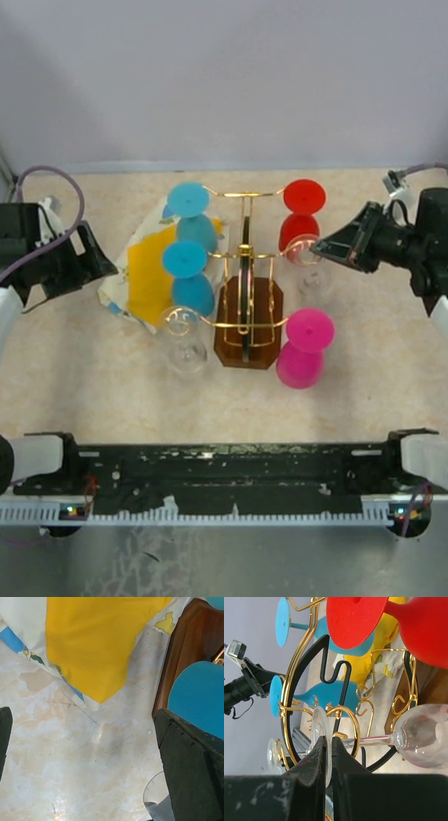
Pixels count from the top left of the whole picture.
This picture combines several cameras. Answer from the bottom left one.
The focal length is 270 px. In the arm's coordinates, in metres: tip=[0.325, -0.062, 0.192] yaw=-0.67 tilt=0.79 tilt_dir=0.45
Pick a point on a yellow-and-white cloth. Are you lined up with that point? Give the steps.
Yellow-and-white cloth: at (106, 606)
Where the gripper would land if lowered straight down: (24, 674)
Gap right in the picture ≈ 0.083 m
Gap up in the picture ≈ 0.074 m
Picture right, in the arm's axes = (cos(yaw), sin(yaw)) = (cos(-0.67), sin(-0.67)) = (0.784, -0.621)
Picture up, in the arm's axes = (-sin(yaw), cos(yaw)) = (0.621, 0.784)
Move = gap right * picture right + gap up * picture up = 0.083 * (0.784, -0.621) + 0.074 * (0.621, 0.784) = (0.111, 0.006) m
Target = tip + move = (0.325, -0.062) + (0.111, 0.006) = (0.436, -0.056) m
Distance to move = sqrt(0.111^2 + 0.006^2) = 0.111 m
Lined up (within 0.02 m)? 0.111 >= 0.02, so no
